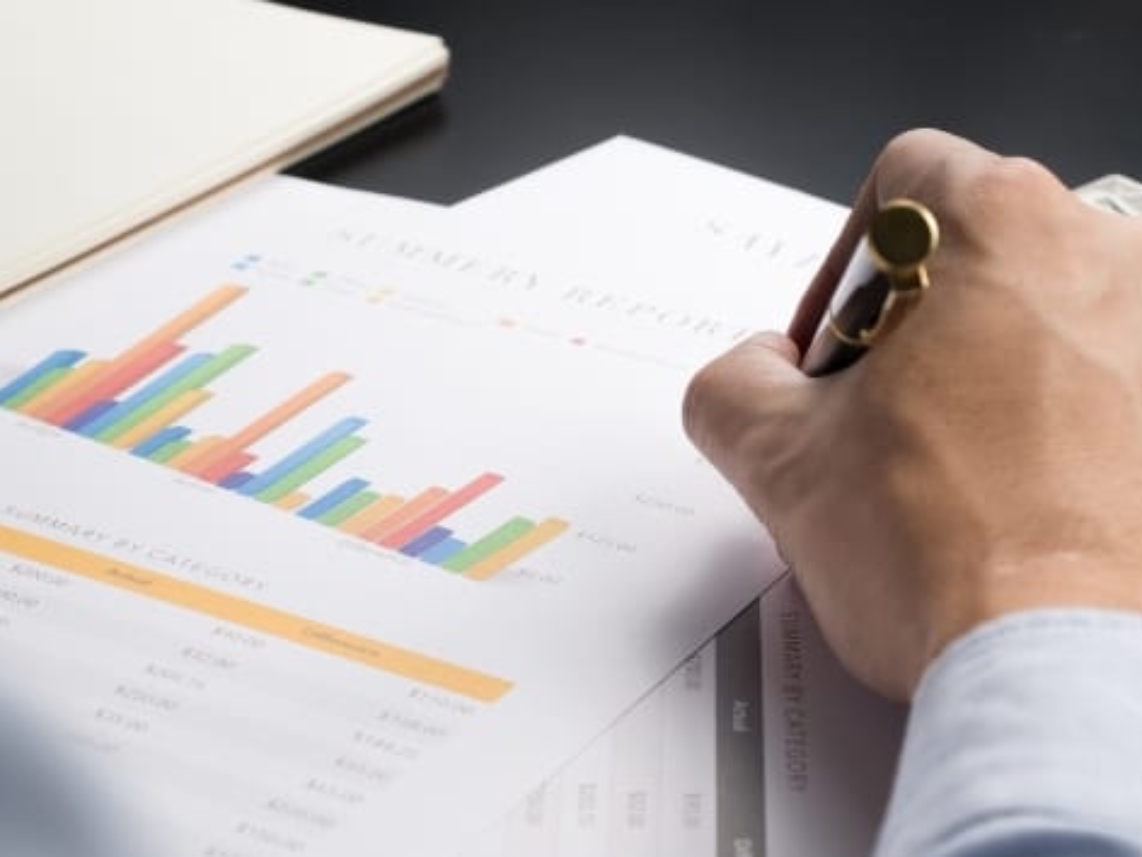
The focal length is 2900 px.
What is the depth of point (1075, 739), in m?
0.41
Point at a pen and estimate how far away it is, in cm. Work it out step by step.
Position in the image: (874, 284)
Opposite edges: (816, 376), (923, 206)
Apparent size = sqrt((923 - 816)^2 + (376 - 206)^2) = 201 px
Real size ≈ 3.4 cm
Distance from the camera = focal length * real size / apparent size = 2900 * 3.4 / 201 = 49.1 cm
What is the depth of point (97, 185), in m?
0.60
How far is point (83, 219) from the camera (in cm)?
58.7
